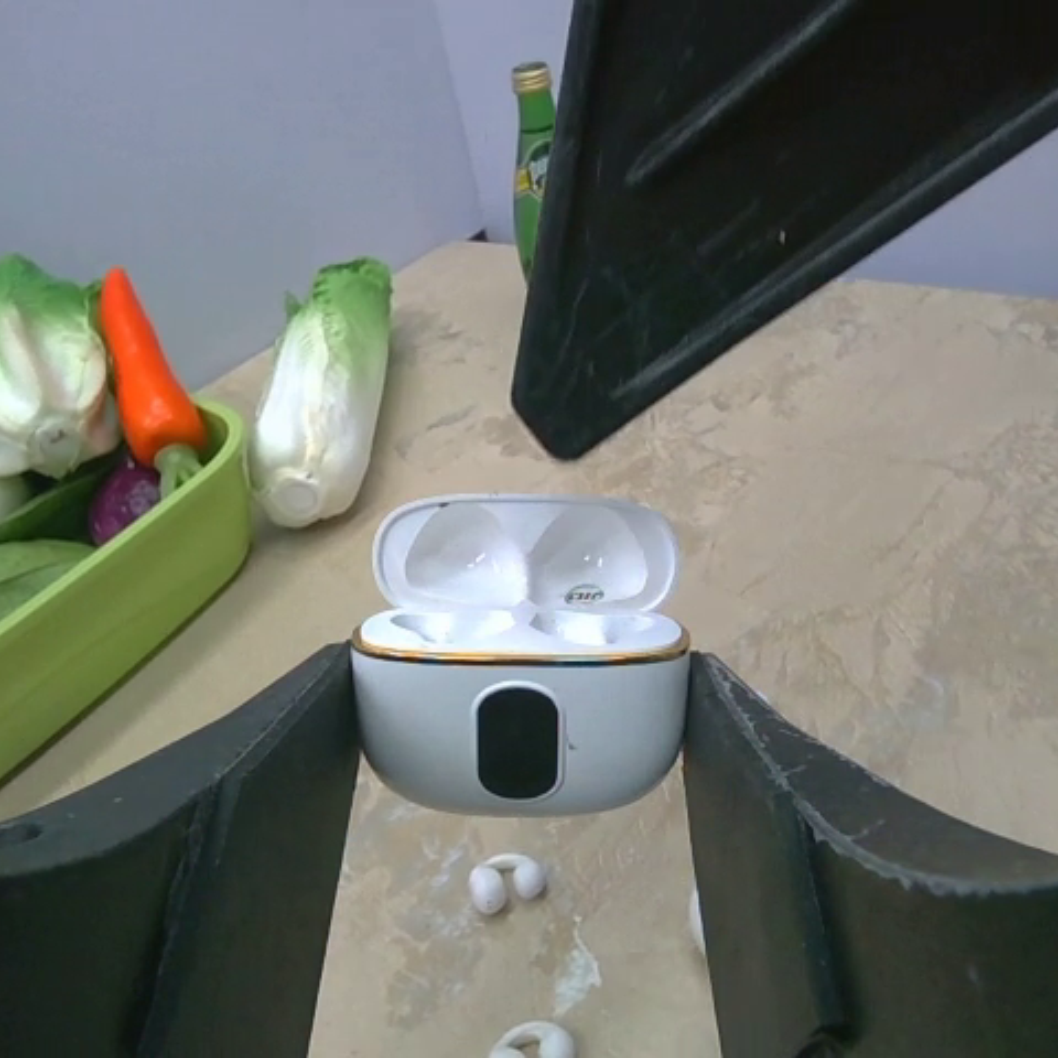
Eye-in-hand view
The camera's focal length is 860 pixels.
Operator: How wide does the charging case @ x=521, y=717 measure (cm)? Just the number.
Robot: 5.1
